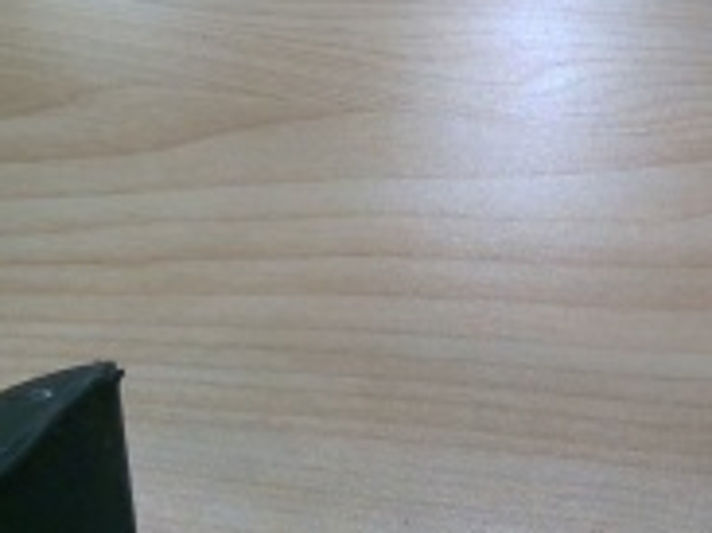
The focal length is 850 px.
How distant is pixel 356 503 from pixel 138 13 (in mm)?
141

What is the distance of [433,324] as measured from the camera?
14.7 centimetres

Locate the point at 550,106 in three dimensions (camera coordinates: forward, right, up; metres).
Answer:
(0.189, 0.044, 0.036)

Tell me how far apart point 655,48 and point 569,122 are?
1.56 inches

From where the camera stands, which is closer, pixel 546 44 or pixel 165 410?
pixel 165 410

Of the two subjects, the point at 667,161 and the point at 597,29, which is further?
the point at 597,29

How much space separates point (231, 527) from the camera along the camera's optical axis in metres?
0.122

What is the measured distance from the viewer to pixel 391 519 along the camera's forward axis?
0.400ft

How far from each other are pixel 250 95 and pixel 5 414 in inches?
4.93

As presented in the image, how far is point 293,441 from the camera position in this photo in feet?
0.431

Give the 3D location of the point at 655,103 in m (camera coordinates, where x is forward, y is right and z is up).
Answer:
(0.191, 0.069, 0.037)

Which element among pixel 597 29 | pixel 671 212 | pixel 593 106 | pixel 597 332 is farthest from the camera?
pixel 597 29

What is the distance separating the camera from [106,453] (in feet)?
0.280

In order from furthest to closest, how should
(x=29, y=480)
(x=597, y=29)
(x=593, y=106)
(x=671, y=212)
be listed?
(x=597, y=29) → (x=593, y=106) → (x=671, y=212) → (x=29, y=480)

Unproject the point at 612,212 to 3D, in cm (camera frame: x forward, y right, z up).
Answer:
(16.6, 5.2, 1.1)

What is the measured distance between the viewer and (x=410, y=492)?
0.125 m

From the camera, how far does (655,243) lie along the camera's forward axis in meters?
0.160

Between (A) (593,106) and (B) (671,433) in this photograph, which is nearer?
(B) (671,433)

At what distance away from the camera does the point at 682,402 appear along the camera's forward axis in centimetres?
13.4

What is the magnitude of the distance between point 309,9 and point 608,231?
99mm

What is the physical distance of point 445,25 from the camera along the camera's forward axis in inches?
8.34

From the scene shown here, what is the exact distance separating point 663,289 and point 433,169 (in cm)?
5.3

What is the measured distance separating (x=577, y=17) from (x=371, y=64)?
0.057 metres
